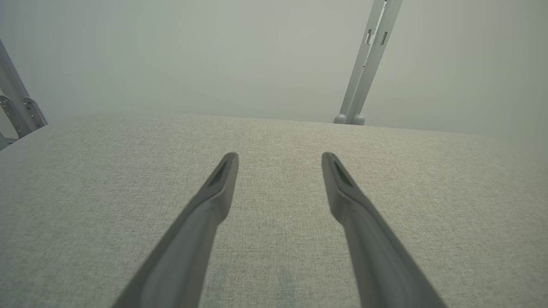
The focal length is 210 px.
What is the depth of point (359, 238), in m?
0.07
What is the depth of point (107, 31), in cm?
50.3
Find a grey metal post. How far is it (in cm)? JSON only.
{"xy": [368, 63], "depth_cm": 61.3}
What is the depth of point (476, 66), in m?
0.63
